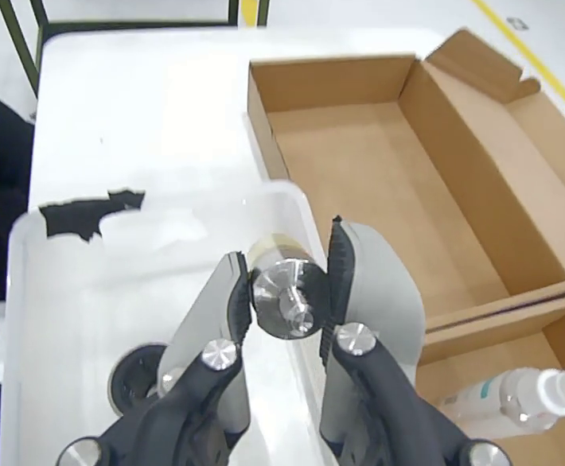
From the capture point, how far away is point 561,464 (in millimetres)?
283

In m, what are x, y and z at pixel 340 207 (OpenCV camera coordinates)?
(0.058, -0.027, 0.404)

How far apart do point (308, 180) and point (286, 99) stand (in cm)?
11.4

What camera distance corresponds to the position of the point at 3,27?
144.6cm

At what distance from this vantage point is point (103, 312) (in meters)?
0.322

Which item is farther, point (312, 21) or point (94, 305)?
point (312, 21)

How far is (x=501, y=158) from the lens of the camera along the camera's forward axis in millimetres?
390

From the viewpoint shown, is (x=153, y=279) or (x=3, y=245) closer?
(x=153, y=279)

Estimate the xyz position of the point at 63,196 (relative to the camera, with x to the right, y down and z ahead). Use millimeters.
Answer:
(-217, -36, 383)

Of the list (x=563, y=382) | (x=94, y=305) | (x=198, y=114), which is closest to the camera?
(x=563, y=382)

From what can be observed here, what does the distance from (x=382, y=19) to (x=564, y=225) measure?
5.978 feet

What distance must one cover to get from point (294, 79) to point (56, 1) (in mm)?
1651

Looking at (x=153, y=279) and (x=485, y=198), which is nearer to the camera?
(x=153, y=279)

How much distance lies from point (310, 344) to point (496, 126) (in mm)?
364

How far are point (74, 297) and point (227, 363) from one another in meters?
0.291

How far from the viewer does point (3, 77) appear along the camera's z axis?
1.305 meters

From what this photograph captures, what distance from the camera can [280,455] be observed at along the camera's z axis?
0.276 m

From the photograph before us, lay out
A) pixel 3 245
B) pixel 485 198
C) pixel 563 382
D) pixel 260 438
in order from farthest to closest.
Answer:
pixel 3 245 > pixel 485 198 > pixel 260 438 > pixel 563 382

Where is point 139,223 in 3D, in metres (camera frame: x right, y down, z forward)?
(-0.105, -0.007, 0.282)

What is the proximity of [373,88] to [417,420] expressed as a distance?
477mm

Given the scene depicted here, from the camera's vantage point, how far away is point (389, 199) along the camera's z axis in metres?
0.417

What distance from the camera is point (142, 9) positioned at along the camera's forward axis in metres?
1.613

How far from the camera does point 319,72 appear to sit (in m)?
0.445
